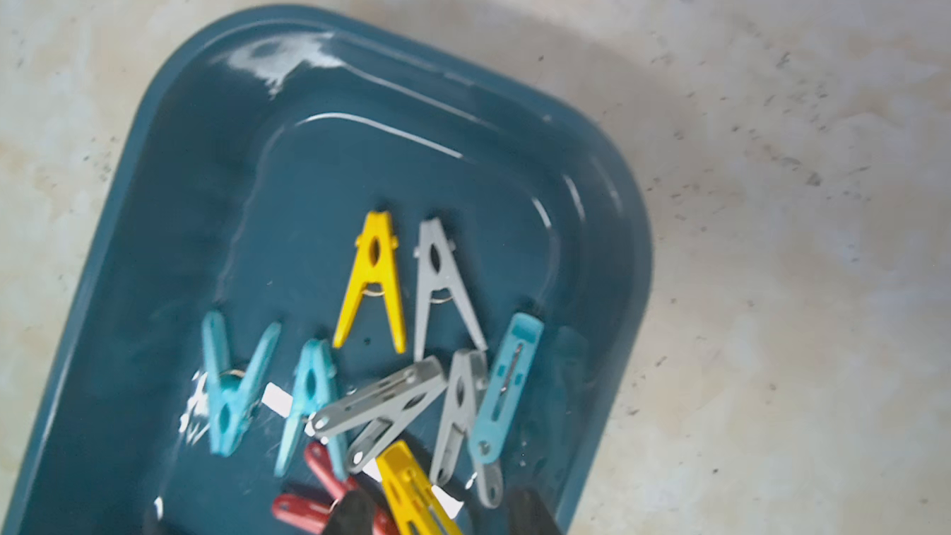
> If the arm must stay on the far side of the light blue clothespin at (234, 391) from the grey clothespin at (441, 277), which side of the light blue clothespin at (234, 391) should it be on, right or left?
left
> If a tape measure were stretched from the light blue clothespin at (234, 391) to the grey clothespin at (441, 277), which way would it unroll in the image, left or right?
right
